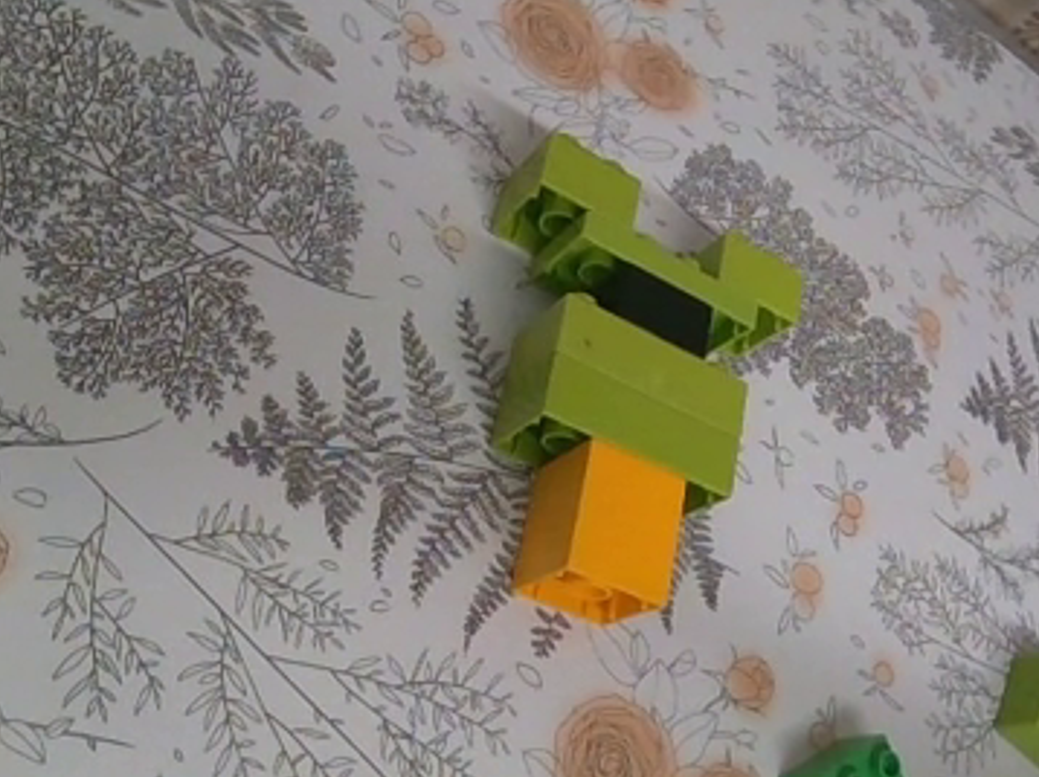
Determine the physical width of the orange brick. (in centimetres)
4.3 cm
